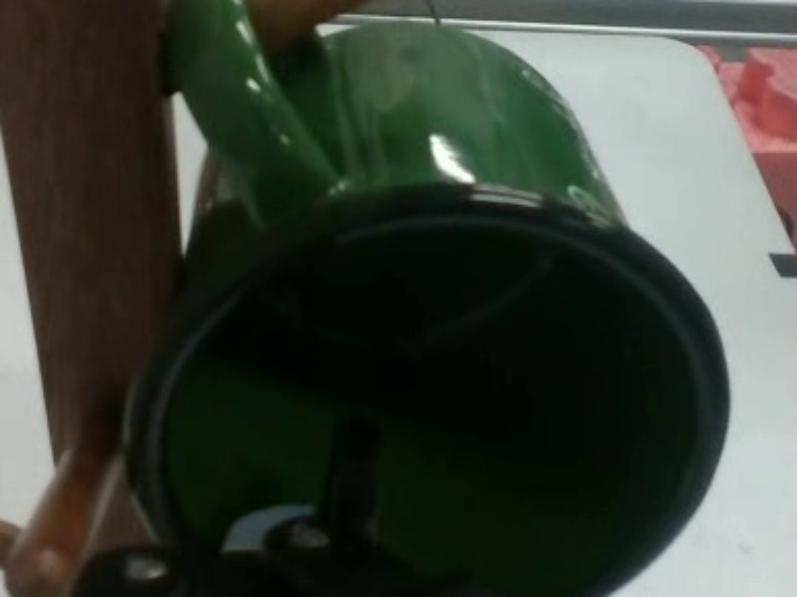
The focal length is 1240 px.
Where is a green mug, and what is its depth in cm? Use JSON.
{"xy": [416, 259], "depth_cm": 24.8}
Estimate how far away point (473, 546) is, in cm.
22.3
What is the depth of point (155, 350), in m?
0.18
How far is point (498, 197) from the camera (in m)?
0.17
